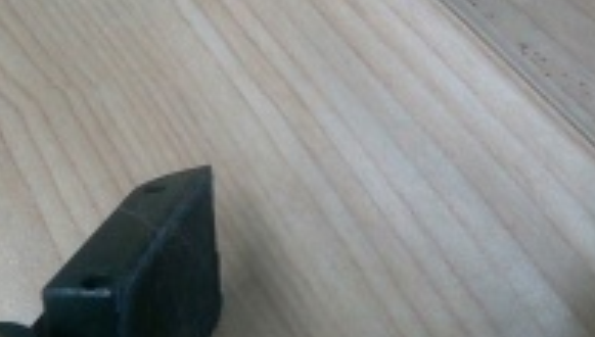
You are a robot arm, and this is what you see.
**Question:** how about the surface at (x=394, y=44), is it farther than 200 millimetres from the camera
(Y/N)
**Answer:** N

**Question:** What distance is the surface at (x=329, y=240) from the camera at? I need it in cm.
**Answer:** I'd estimate 11.0 centimetres.

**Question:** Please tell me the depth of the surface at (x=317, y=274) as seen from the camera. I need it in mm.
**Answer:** Close to 107 millimetres.

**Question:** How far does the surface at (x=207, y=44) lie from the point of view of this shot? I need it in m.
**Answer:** Around 0.134 metres.

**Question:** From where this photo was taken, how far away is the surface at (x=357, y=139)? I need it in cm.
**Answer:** It's about 12.0 centimetres away.

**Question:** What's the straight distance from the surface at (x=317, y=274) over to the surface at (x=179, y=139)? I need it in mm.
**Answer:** I get 37 millimetres.

